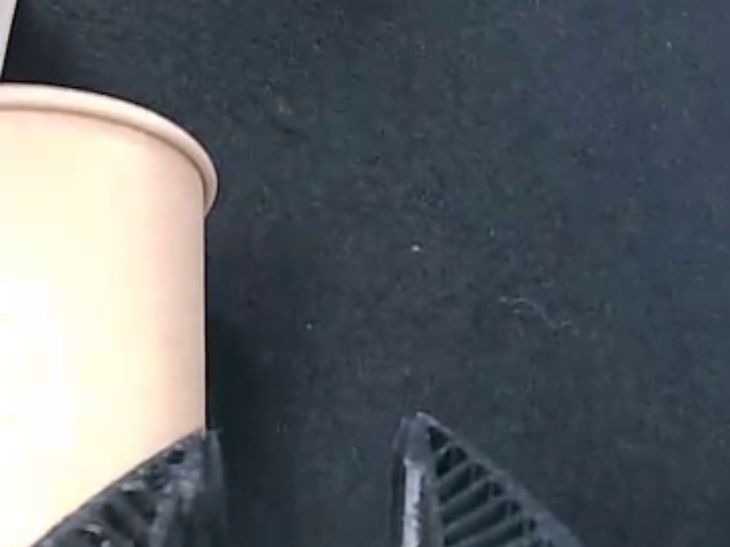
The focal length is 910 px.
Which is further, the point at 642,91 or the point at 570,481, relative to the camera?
the point at 642,91

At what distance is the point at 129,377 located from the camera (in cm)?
13.9

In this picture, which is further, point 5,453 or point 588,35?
point 588,35

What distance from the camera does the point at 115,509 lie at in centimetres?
11.2

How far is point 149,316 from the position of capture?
0.470 ft

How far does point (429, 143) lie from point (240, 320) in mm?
69

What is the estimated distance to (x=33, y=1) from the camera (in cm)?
23.1

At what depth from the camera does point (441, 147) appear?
0.235 m

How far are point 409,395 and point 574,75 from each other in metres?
0.104

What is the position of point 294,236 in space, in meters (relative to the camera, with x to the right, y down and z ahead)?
(-0.017, -0.009, 0.216)

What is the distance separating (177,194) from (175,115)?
3.13 inches

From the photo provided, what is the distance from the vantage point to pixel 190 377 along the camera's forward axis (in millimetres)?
152

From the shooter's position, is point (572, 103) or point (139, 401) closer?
point (139, 401)

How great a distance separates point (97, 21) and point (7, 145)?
0.110 meters

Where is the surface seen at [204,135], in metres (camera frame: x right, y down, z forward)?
(-0.039, -0.034, 0.224)

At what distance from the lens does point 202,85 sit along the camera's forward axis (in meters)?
0.230

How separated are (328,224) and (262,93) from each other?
1.56 inches

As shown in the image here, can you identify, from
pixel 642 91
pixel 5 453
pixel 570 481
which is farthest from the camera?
pixel 642 91

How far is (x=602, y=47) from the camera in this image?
0.851 ft

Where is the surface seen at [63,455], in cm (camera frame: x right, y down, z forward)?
(-4.5, 2.7, 13.2)

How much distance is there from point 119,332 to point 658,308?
0.462ft

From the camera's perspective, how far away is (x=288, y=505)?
18.8 centimetres

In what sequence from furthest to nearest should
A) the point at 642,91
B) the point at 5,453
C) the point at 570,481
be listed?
the point at 642,91
the point at 570,481
the point at 5,453
